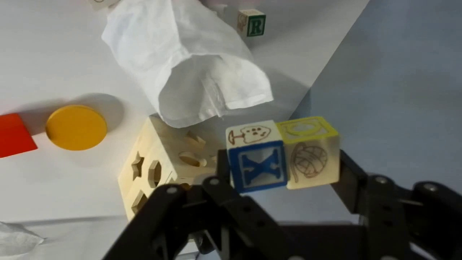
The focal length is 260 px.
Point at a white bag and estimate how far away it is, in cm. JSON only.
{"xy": [178, 49], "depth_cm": 21.3}
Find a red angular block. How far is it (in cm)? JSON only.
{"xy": [16, 142], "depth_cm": 32.0}
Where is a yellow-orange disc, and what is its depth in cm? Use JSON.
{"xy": [76, 124], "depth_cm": 35.5}
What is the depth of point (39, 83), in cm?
32.4
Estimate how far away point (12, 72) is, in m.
0.30
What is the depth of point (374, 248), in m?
0.07
